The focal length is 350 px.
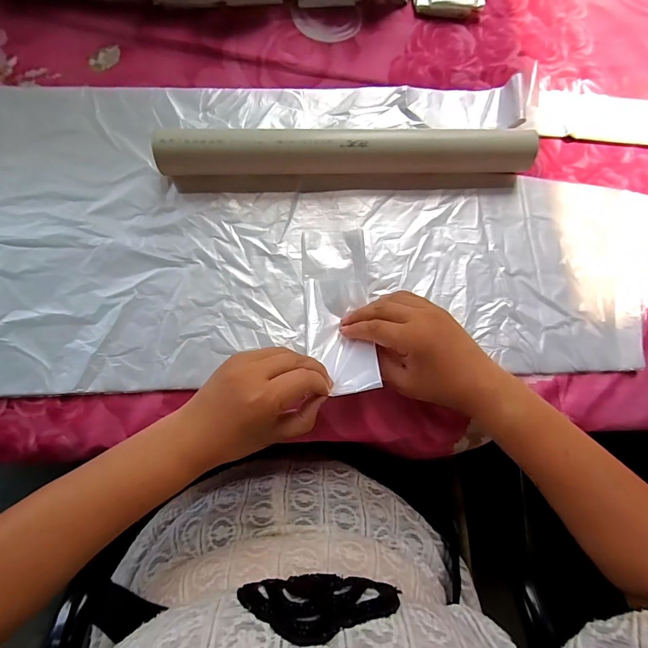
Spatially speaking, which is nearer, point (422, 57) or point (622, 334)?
point (622, 334)

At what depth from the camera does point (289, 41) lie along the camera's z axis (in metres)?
0.377

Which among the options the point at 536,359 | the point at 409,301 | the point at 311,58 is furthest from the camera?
the point at 311,58

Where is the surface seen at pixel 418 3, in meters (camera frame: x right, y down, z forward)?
(0.103, -0.350, 0.384)

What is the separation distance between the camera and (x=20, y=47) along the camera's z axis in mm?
355

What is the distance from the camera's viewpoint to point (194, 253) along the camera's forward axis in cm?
33.8

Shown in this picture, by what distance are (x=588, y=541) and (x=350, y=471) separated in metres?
0.200

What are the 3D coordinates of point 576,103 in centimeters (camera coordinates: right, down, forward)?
(26.7, -23.4, 37.3)

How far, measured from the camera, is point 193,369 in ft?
1.051

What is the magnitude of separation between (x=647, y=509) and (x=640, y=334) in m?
0.173

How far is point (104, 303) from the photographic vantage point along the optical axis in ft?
1.066

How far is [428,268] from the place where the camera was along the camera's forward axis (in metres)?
0.348

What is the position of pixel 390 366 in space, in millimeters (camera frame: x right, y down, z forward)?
(57, 36, 298)

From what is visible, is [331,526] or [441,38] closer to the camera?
[331,526]

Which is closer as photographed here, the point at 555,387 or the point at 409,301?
the point at 409,301

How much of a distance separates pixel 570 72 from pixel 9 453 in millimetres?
680

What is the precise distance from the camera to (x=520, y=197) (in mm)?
360

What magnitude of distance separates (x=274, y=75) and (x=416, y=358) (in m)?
0.329

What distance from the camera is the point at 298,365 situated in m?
0.253

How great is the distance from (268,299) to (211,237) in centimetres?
8.2

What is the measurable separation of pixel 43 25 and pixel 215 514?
514 millimetres

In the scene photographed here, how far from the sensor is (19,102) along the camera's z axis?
0.341 metres

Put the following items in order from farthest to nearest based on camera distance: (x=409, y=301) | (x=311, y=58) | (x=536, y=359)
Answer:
(x=311, y=58)
(x=536, y=359)
(x=409, y=301)
